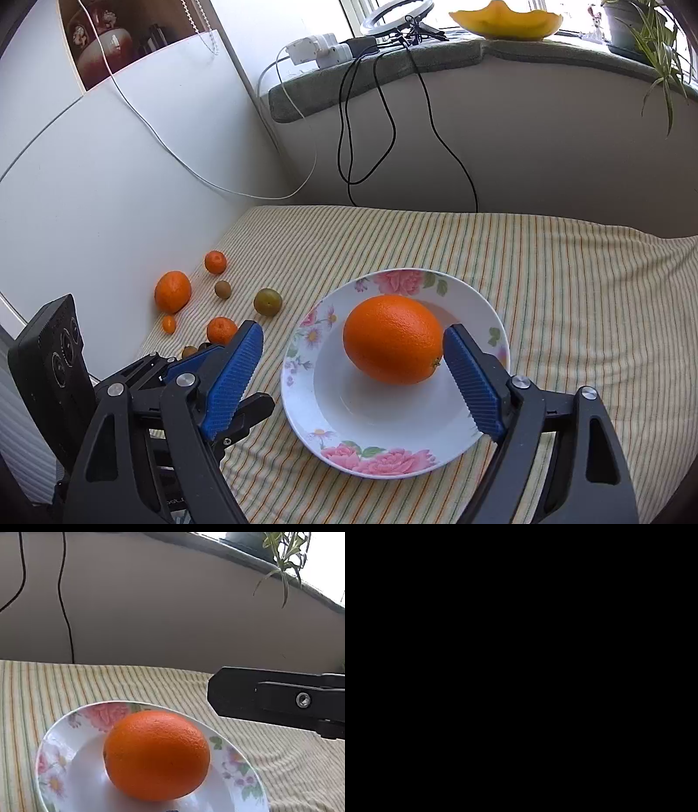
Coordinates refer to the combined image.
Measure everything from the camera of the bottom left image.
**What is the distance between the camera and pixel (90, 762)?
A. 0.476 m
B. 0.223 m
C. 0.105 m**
B.

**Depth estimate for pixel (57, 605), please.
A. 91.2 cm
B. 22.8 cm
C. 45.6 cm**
C.

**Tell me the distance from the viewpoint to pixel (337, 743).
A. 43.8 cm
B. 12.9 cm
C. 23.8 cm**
A.

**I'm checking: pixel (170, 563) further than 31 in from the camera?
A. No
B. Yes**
A.

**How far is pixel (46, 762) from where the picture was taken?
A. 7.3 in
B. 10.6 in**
A.

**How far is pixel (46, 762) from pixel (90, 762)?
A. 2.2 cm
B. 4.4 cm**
B.

